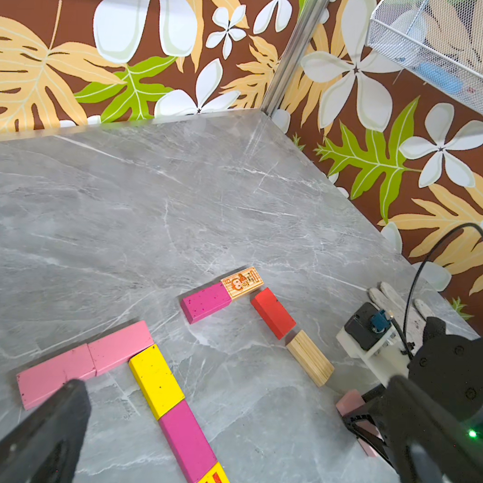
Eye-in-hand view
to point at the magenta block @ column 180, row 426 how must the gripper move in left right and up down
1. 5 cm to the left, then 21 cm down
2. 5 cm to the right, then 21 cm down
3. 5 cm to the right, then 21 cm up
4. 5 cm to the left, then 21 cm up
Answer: 1.
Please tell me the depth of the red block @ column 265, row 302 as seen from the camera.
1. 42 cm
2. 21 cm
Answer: 1.
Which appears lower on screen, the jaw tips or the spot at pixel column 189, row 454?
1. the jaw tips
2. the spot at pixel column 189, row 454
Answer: 2.
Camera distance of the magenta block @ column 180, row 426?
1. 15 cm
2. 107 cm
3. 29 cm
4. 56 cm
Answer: 3.
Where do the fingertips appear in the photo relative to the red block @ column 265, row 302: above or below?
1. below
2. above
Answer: 1.
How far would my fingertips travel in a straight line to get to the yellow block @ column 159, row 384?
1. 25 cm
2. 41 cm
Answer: 1.
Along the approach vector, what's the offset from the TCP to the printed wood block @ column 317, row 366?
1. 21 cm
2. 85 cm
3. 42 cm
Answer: 1.
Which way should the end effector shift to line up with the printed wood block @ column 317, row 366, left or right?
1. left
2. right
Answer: 2.
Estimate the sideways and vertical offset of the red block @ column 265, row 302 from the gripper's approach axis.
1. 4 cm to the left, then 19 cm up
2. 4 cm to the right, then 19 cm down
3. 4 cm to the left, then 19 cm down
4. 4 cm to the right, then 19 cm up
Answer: 2.
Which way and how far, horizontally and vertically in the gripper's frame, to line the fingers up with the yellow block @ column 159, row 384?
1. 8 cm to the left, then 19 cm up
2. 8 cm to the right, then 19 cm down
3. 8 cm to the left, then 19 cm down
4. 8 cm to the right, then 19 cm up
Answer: 3.
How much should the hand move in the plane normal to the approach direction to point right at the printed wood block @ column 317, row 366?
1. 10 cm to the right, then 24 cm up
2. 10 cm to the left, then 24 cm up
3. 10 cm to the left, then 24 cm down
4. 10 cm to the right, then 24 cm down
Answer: 4.
